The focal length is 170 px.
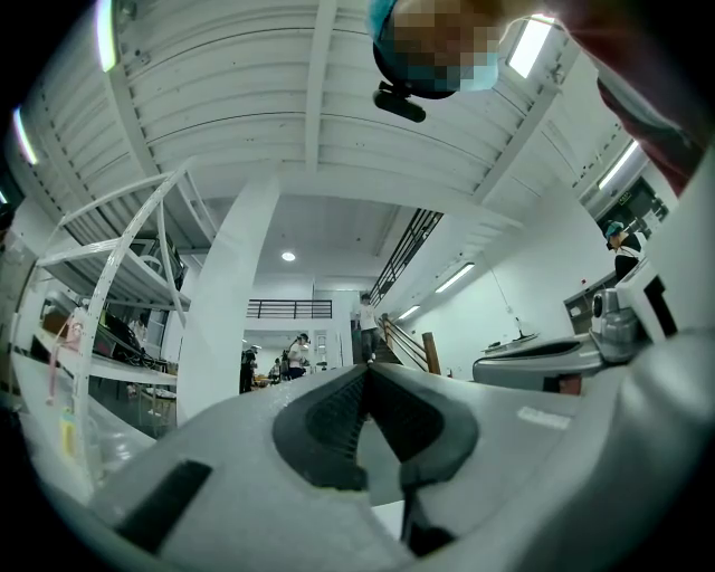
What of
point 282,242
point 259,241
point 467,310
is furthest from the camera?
point 282,242

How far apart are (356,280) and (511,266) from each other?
5.609m

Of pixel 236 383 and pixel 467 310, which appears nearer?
pixel 236 383

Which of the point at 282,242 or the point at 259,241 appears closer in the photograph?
the point at 259,241

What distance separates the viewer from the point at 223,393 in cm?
57.2

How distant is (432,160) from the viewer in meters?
1.456

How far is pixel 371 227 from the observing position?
595.4cm

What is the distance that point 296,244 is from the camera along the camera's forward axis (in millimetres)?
6080

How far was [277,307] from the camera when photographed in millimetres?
5927

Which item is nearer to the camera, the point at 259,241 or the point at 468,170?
the point at 259,241

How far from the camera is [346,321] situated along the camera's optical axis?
2.831 metres

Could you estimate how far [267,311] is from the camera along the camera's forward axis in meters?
5.768

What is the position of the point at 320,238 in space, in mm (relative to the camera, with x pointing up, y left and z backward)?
(1644, 1531, -6036)

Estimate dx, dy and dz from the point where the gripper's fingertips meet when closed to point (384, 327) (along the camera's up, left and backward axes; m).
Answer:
(-1.273, -0.680, -4.694)

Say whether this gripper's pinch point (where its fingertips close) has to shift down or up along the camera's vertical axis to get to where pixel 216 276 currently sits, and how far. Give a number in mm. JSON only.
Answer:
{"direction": "up", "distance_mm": 85}

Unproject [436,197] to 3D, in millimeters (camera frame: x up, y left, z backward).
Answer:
(953, -832, -1666)

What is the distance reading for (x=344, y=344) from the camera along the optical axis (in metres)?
2.727

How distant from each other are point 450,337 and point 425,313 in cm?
114.2

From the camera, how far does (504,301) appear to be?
2.521 metres

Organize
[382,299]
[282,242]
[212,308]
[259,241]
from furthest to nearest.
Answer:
[282,242] > [382,299] > [259,241] > [212,308]

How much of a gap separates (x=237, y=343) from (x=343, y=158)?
1.742 metres

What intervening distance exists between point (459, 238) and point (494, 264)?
1.081 m

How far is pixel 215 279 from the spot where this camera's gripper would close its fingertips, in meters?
0.964

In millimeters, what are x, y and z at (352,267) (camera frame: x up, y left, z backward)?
(633, 370, -6971)

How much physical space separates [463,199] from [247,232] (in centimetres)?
224.9

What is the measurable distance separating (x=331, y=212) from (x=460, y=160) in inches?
171.16

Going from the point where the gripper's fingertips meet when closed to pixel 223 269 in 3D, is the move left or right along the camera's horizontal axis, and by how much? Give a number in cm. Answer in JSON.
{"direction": "left", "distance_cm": 73.5}
